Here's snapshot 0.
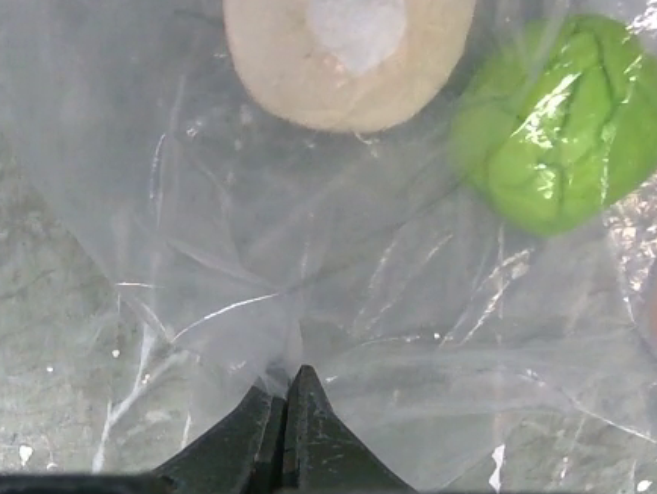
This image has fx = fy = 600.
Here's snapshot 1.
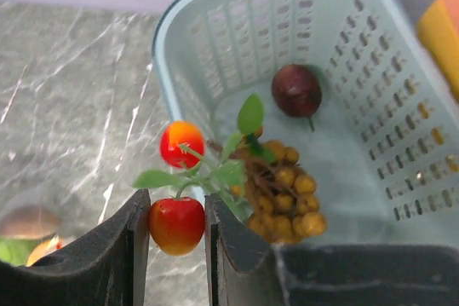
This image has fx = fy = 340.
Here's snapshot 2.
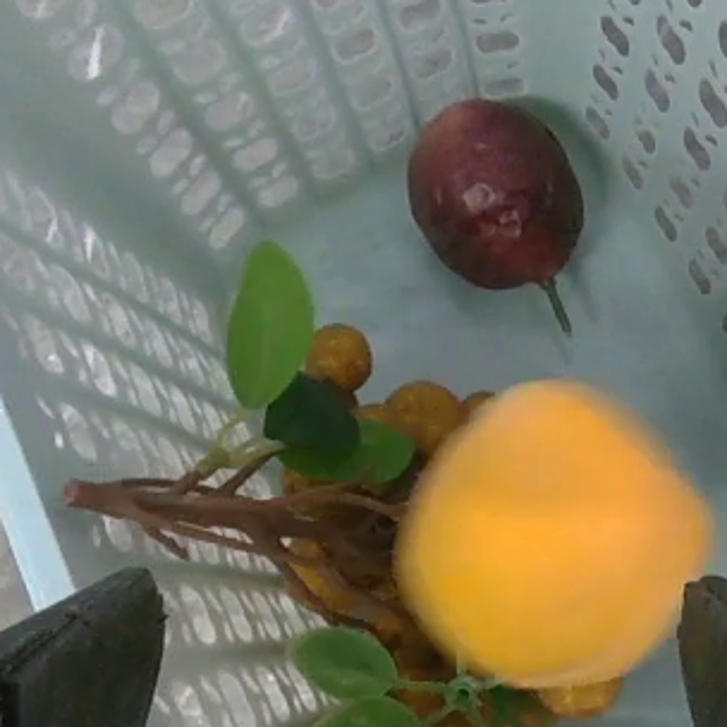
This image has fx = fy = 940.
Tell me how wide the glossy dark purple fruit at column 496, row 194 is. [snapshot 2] 61 millimetres
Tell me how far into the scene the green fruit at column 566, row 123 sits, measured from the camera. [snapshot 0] 193 millimetres
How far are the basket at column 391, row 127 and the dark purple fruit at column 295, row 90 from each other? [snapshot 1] 106 millimetres
